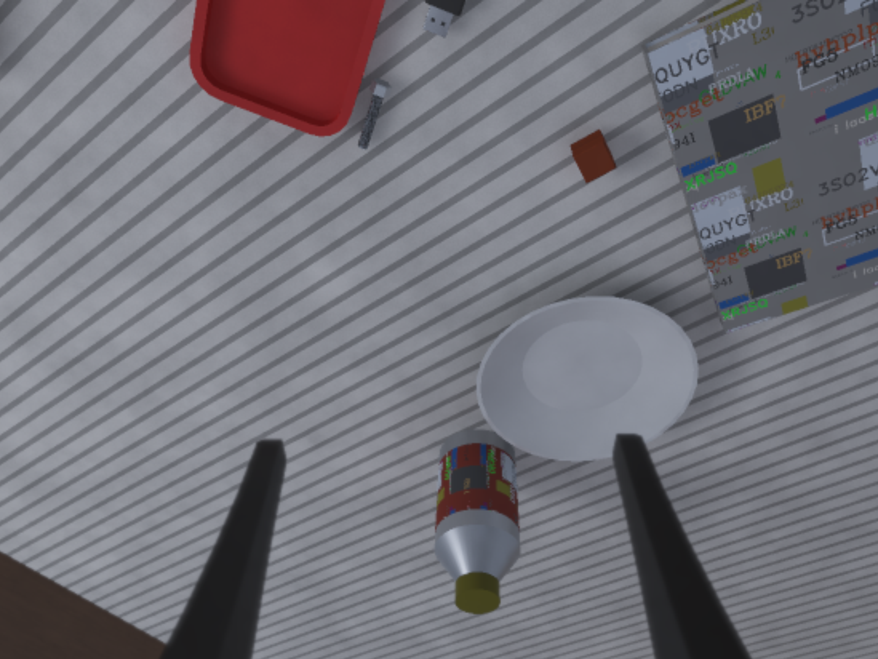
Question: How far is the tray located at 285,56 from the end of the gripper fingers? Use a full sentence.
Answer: The tray is located 0.301 metres from the end effector's fingertips.

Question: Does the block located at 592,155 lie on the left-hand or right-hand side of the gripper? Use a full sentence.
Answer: Compared with the jaws, the block located at 592,155 is off to the right.

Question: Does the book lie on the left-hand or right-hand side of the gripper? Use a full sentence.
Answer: Relative to the gripper, the book is on the right.

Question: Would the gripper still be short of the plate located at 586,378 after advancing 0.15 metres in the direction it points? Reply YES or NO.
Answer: YES

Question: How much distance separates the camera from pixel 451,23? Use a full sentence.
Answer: Pixel 451,23 has a depth from the camera of 0.349 metres.

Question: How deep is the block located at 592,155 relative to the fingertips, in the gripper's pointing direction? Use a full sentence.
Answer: In the pointing direction, the distance still to close between the jaws and the block located at 592,155 is 0.268 metres.

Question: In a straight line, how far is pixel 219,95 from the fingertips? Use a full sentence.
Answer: Measured at the fingertips, my distance to pixel 219,95 is 0.308 metres.

